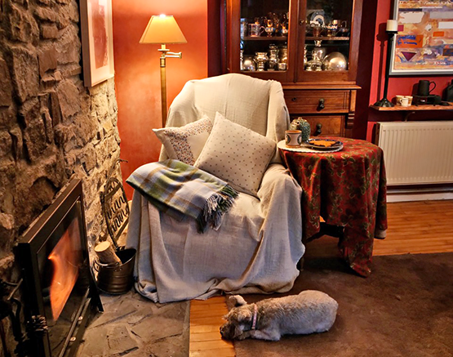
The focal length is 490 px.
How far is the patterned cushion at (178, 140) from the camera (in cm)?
295.9
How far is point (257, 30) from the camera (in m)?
3.570
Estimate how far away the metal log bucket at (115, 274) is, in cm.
261.9
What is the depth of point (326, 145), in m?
2.893
